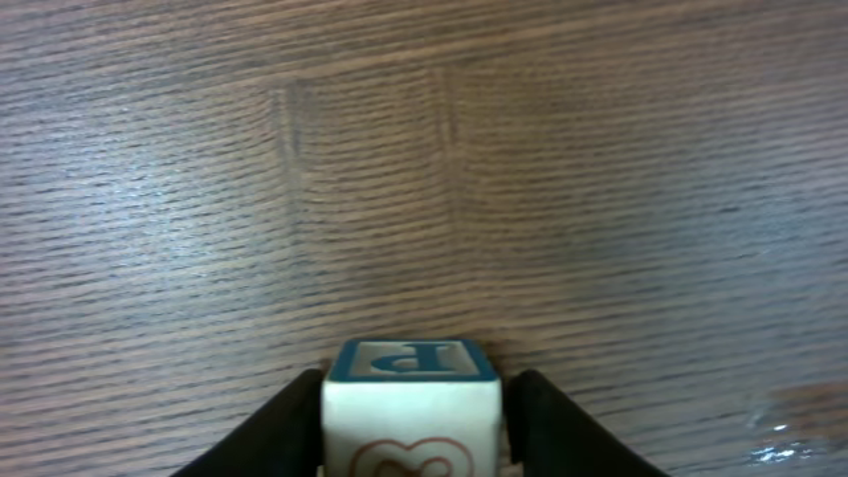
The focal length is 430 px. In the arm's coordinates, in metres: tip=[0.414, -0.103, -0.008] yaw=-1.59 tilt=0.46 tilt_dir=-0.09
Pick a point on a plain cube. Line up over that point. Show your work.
Plain cube: pixel (411, 411)
Going straight down, the gripper lands at: (422, 391)
Gap right in the picture ≈ -0.002 m
Gap up in the picture ≈ 0.005 m, ignoring height (the point only appears below the landing spot because of the viewpoint)
Picture right, in the arm's axes = (cos(yaw), sin(yaw)) = (cos(-1.59), sin(-1.59)) = (-0.019, -1.000)
Picture up, in the arm's axes = (-sin(yaw), cos(yaw)) = (1.000, -0.019)
Move = gap right * picture right + gap up * picture up = -0.002 * (-0.019, -1.000) + 0.005 * (1.000, -0.019) = (0.005, 0.002) m
Target = tip + move = (0.414, -0.103) + (0.005, 0.002) = (0.419, -0.101) m
Length of the move = sqrt(0.005^2 + 0.002^2) = 0.005 m
Lined up before moving (within 0.02 m)? 0.005 < 0.02, so yes
